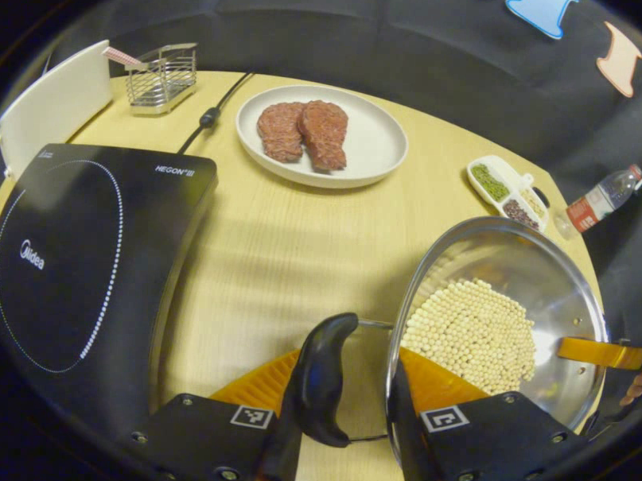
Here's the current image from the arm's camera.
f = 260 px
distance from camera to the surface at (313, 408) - 0.079 m
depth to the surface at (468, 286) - 0.205 m
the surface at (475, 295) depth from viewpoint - 0.201 m
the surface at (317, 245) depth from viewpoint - 0.222 m
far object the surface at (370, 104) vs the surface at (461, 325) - the surface at (370, 104)
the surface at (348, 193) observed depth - 0.260 m
